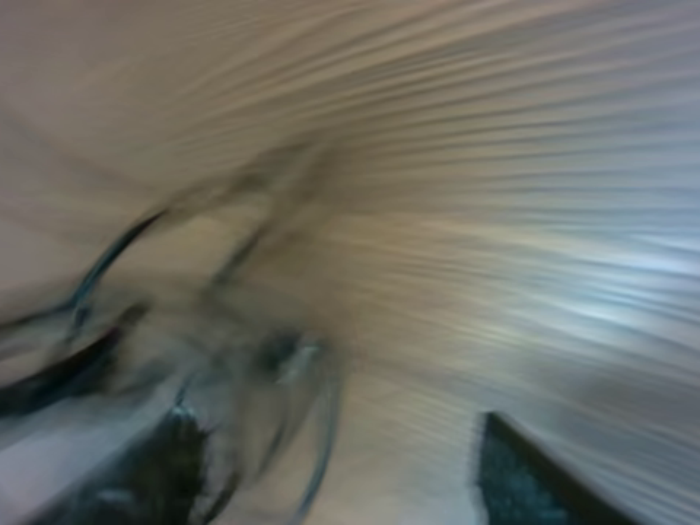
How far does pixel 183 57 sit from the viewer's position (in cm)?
36.1

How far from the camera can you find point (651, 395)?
0.586 feet

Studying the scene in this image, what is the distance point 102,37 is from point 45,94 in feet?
0.367

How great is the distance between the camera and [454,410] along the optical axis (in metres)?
0.221

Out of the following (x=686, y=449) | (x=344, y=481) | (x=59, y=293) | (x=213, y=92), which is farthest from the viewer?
(x=59, y=293)

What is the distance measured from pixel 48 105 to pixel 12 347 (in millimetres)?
254

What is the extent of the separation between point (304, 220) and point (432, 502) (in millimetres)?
163

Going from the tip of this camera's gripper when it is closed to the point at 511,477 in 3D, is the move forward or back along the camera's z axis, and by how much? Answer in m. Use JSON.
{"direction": "back", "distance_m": 0.019}

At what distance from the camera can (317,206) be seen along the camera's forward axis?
0.276 meters

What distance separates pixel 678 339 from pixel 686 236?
0.126 feet

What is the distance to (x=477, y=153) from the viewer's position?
22.4cm

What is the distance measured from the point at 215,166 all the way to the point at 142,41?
161mm

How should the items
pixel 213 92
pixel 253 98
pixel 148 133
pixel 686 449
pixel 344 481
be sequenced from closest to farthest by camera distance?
pixel 686 449, pixel 344 481, pixel 253 98, pixel 213 92, pixel 148 133

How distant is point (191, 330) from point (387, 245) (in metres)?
0.163

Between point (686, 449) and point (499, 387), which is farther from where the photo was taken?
point (499, 387)

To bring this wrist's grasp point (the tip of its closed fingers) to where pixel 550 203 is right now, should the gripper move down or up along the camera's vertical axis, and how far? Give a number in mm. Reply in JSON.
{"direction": "up", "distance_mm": 60}

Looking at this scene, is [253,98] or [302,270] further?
[253,98]

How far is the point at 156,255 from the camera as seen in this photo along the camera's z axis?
358mm

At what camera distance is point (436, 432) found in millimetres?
225

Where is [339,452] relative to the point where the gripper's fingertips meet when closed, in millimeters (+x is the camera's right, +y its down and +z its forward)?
(-5, 68, 159)

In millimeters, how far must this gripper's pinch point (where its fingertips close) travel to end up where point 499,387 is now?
135

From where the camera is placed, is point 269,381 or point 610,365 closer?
point 610,365

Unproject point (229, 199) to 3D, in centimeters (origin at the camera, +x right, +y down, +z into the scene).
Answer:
(-8.1, -4.3, 31.8)

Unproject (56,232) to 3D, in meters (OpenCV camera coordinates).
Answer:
(-0.284, -0.029, 0.453)

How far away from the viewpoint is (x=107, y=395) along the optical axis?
1.240 ft

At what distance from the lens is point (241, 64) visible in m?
0.323

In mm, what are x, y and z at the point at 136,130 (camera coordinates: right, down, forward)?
(-177, -110, 389)
